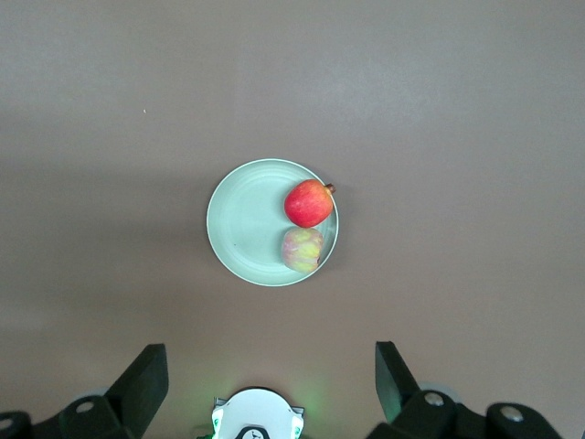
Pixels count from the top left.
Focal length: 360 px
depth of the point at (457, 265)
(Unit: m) roughly 0.64 meters
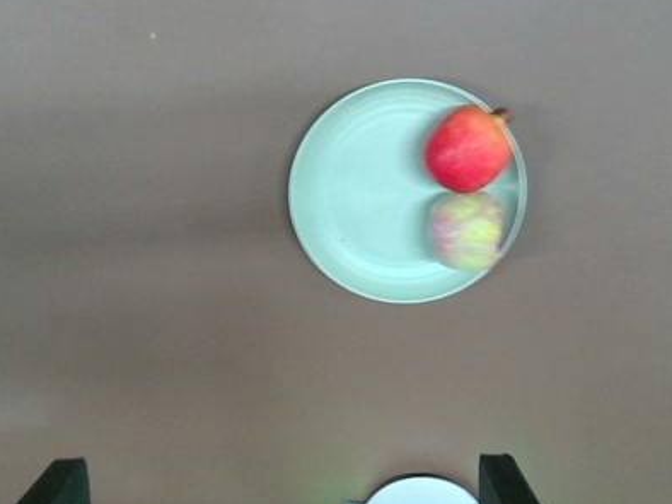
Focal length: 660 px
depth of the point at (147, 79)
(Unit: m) roughly 0.63 meters
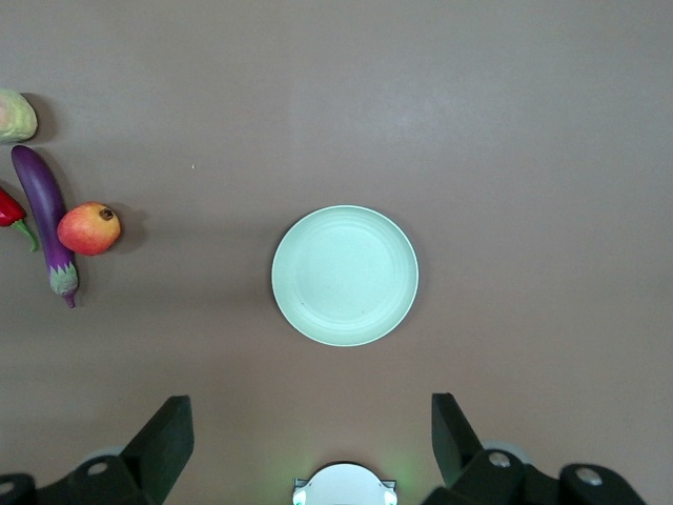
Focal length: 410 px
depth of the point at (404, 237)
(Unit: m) roughly 0.62 meters
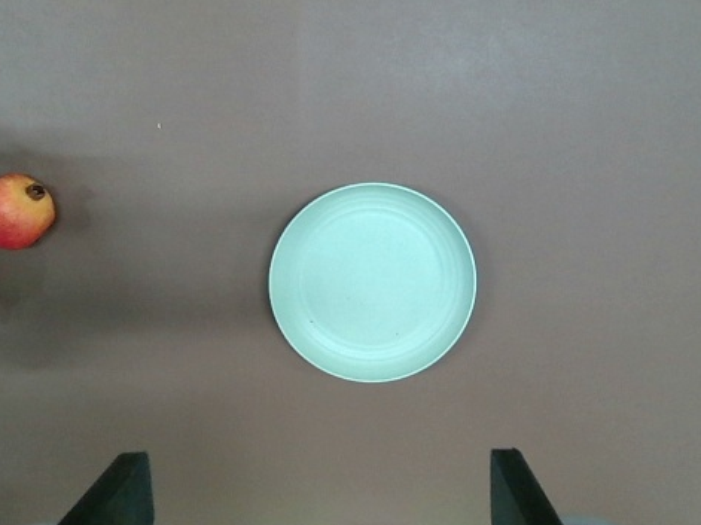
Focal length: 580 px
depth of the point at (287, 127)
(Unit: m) roughly 0.61 meters
